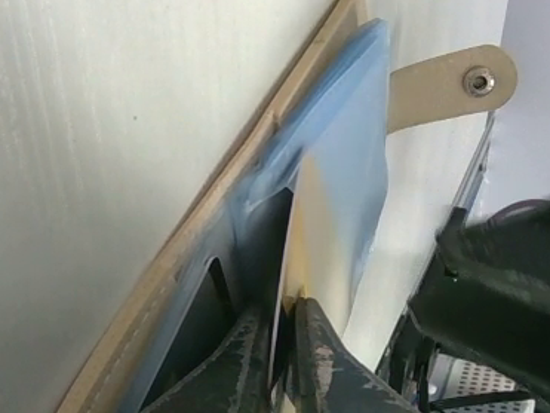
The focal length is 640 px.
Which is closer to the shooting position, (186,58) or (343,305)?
(186,58)

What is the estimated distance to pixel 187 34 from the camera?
0.338ft

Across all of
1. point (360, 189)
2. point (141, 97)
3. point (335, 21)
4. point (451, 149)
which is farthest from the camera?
point (451, 149)

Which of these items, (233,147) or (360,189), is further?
(360,189)

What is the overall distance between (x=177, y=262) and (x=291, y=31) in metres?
0.059

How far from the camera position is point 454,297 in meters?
0.193

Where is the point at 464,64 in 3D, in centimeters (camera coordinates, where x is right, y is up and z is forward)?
(5.9, 4.4, 19.9)

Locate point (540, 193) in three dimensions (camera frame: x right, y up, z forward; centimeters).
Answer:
(29.8, 1.4, 71.3)

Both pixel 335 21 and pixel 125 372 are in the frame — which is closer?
pixel 125 372

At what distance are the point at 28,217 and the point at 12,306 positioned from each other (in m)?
0.011

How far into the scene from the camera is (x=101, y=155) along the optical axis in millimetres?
89

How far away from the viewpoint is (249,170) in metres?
0.129

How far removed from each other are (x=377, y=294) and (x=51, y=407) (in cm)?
23.0

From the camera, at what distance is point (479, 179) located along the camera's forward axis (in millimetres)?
666

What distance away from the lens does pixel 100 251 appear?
0.093 meters

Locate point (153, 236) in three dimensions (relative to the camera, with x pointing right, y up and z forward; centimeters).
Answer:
(-2.0, -0.5, 10.6)

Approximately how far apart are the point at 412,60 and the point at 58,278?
199 millimetres

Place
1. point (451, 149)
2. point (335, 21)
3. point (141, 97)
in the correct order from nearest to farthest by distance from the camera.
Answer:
point (141, 97), point (335, 21), point (451, 149)

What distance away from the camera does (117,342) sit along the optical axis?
0.316ft

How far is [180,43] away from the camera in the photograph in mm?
102

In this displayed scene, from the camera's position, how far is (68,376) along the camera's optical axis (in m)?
0.091

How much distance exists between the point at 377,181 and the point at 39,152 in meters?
0.128

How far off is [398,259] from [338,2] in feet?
0.644
